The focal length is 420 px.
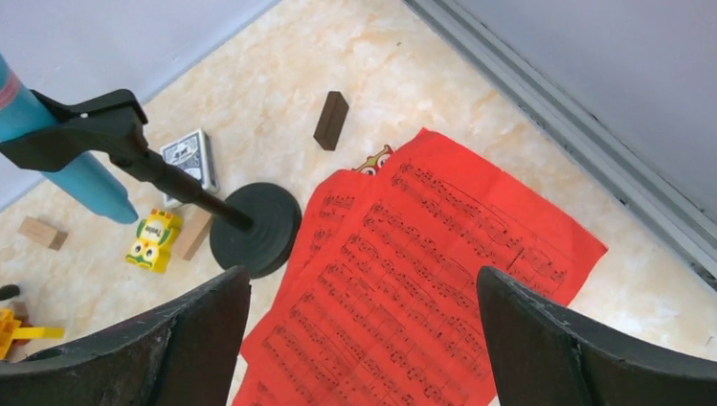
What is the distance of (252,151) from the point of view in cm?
51.4

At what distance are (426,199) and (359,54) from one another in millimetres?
228

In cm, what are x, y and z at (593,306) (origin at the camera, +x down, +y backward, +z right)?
(8.5, -32.9, 19.3)

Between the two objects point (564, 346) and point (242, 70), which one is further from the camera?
point (242, 70)

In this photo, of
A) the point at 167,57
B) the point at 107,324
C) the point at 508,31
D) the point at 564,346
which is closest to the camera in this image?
the point at 564,346

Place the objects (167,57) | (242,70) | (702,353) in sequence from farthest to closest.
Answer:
(167,57), (242,70), (702,353)

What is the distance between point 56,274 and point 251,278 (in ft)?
0.98

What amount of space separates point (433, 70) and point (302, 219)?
224 millimetres

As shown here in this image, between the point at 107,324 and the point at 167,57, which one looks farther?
the point at 167,57

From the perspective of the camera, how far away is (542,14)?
0.40 metres

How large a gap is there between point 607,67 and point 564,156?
0.276 feet

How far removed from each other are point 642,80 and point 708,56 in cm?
6.5

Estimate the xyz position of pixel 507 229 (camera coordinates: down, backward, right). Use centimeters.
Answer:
(2.4, -36.2, 13.3)

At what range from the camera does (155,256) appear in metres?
0.48

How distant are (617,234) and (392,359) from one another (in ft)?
0.73

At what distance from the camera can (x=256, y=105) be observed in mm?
541

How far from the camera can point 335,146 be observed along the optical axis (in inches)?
18.60

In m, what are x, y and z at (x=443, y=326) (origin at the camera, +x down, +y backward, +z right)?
(0.109, -0.359, 0.075)

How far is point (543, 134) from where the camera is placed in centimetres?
40.2

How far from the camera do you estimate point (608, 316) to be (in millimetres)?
322

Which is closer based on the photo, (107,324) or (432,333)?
(432,333)

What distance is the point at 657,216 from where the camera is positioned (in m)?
0.35

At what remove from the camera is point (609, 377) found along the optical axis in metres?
0.07
